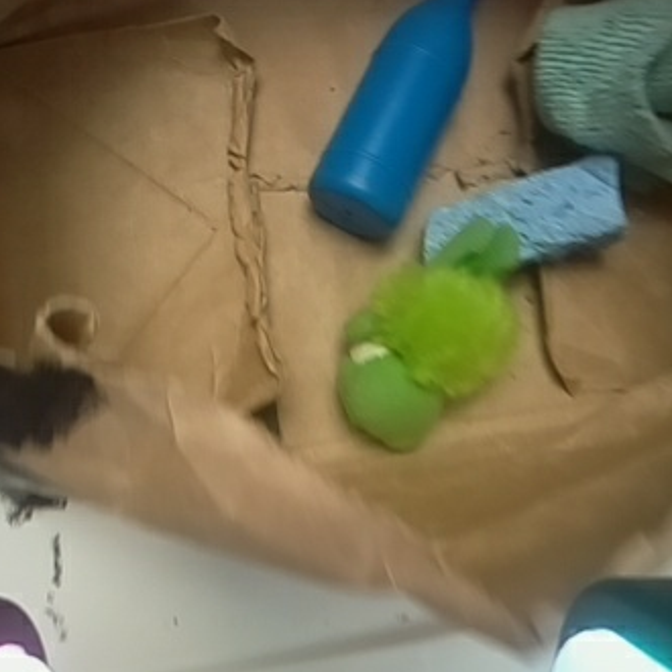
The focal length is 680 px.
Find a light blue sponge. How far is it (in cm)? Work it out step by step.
Position in the image: (563, 212)
Endpoints: (512, 181), (538, 263)
Size in pixels = √((538 − 512)² + (263 − 181)²) = 86 px
Actual size ≈ 3.0 cm
Depth = focal length × actual size ÷ size in pixels = 680 × 3.0 ÷ 86 = 23.7 cm
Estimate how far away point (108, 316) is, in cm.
24.8
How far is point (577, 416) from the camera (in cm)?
24.0
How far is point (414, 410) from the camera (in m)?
0.23
